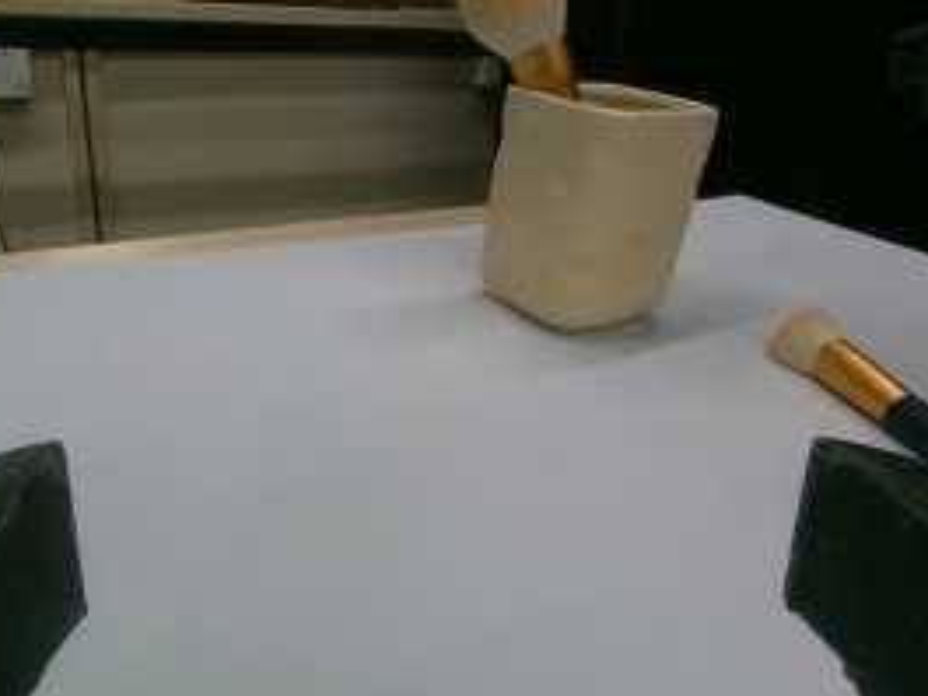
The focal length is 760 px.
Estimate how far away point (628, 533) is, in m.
0.25
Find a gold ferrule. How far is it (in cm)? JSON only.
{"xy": [849, 372], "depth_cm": 33.9}
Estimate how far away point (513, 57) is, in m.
0.36
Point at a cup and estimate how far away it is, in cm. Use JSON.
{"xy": [600, 155], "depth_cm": 33.6}
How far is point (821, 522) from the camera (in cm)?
9.0
